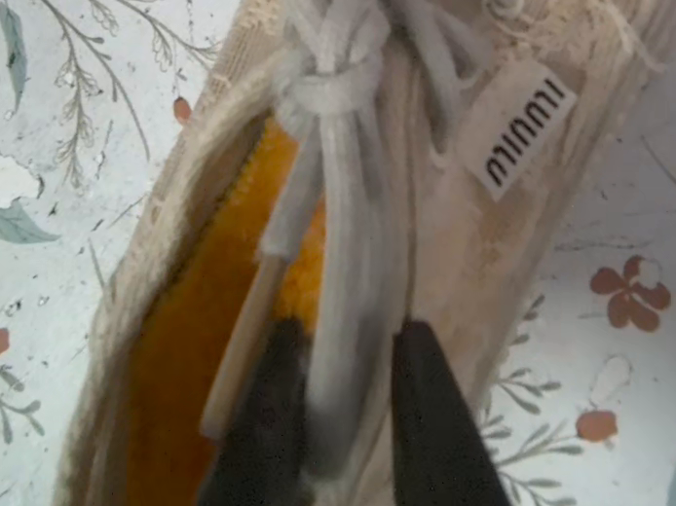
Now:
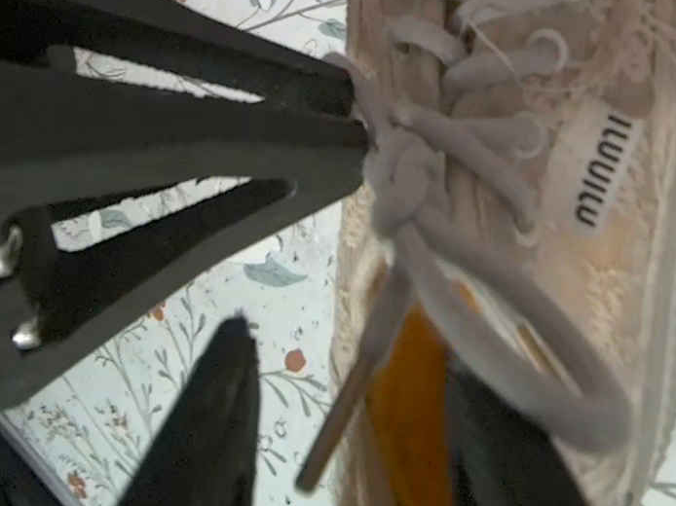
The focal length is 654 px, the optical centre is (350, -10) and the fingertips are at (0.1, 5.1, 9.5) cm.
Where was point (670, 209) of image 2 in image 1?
[555, 212]
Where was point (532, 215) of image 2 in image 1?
[450, 138]
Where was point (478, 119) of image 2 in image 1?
[440, 8]
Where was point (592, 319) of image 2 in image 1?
[461, 289]
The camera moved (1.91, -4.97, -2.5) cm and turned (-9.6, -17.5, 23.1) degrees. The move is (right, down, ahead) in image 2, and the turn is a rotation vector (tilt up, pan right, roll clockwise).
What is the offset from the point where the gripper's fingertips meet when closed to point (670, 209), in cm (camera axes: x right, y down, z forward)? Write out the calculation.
Same point in image 1: (555, 212)
Lens distortion: small
With the camera's turn undone = (555, 212) rotated by (9.6, 17.5, -23.1) degrees = (853, -28)
Disparity in y = -28 − 209 = -237 px
Pixels from centre = -28 − (-10) = -18 px
Depth = (focal length × move down − pixels from centre × move ahead) / disparity = (654 × (-4.97) − (-18) × (-2.5)) / (-237) = (-3250.38 − 45) / (-237) = -3295.38 / (-237) = 13.9 cm
Right of the camera ≈ 6.8 cm
Down from the camera ≈ 4.4 cm
Offset = (right, down, depth) − fingertips = (6.8, 4.4, 13.9) − (0.1, 5.1, 9.5) = (6.7, -0.7, 4.4) cm
Would the fingertips close on that exact spot? no
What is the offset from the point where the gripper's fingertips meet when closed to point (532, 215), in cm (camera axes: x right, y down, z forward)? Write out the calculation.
Same point in image 1: (450, 138)
Lens distortion: small
With the camera's turn undone = (450, 138) rotated by (9.6, 17.5, -23.1) degrees = (697, -60)
Disparity in y = -60 − 215 = -275 px
Pixels from centre = -60 − (-10) = -50 px
Depth = (focal length × move down − pixels from centre × move ahead) / disparity = (654 × (-4.97) − (-50) × (-2.5)) / (-275) = (-3250.38 − 125) / (-275) = -3375.38 / (-275) = 12.3 cm
Right of the camera ≈ 3.4 cm
Down from the camera ≈ 4.0 cm
Offset = (right, down, depth) − fingertips = (3.4, 4.0, 12.3) − (0.1, 5.1, 9.5) = (3.3, -1.1, 2.8) cm
Would the fingertips close on that exact spot? no
